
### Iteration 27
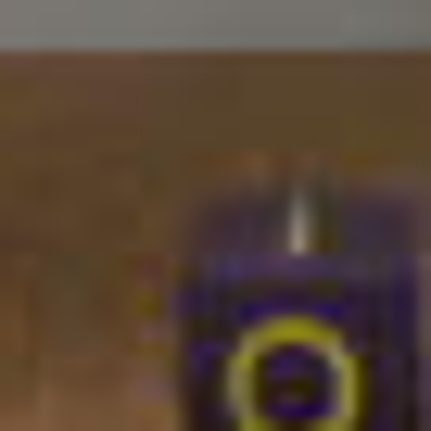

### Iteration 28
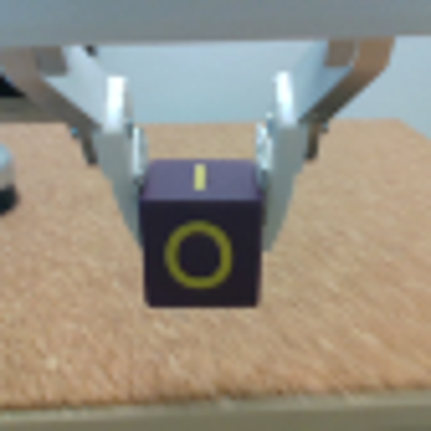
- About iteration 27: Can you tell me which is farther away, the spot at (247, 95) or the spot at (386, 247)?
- the spot at (247, 95)
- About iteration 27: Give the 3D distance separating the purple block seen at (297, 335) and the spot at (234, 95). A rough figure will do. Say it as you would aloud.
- twenty-one centimetres
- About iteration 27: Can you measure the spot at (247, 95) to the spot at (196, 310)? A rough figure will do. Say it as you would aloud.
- twenty-two centimetres
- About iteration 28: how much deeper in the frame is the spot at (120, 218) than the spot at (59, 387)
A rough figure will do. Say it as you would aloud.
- fifteen centimetres
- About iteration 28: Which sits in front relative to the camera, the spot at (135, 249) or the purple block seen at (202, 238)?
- the purple block seen at (202, 238)
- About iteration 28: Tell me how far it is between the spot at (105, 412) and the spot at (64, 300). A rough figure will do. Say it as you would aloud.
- eight centimetres
